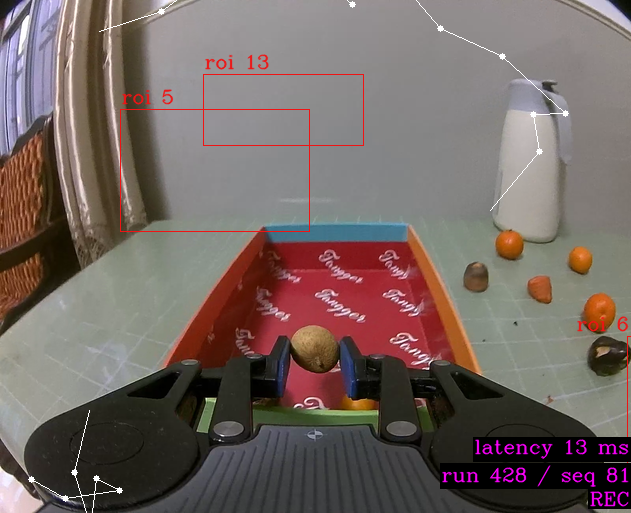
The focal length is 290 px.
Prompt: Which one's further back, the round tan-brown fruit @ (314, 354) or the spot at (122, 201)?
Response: The spot at (122, 201)

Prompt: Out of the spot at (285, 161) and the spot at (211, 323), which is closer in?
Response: The spot at (211, 323)

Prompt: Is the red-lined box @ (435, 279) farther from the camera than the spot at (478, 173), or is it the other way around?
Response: The spot at (478, 173)

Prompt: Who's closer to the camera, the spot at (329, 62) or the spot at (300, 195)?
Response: The spot at (329, 62)

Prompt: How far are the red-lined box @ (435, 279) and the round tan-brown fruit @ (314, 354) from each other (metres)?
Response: 0.120 m

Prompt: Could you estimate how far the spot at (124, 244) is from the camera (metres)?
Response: 0.484 m

